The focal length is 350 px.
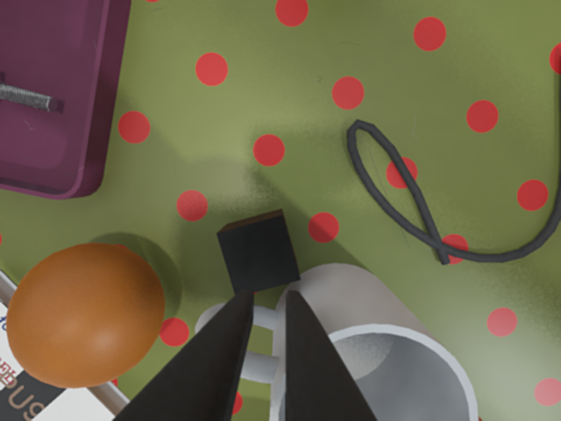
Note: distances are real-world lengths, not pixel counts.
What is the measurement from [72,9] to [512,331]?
0.305 m

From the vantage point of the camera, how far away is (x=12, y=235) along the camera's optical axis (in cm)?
20.0

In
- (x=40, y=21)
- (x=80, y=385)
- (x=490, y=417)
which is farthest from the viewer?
(x=490, y=417)

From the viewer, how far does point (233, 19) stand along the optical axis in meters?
0.188

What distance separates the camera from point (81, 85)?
0.189 meters

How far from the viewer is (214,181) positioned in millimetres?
197

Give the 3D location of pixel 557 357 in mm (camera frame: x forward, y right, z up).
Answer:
(208, 165, -87)

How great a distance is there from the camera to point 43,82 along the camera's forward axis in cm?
18.8

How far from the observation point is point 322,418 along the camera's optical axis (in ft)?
0.169

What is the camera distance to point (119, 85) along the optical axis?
0.192 meters

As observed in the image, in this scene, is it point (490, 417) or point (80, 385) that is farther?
point (490, 417)

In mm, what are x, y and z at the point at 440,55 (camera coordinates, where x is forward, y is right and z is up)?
(190, 87, 84)

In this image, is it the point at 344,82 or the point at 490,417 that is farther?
the point at 490,417

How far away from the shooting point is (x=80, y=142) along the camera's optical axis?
19.2 cm

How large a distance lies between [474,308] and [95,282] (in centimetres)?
20.2

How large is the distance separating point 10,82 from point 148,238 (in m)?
0.111

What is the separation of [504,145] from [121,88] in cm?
21.5
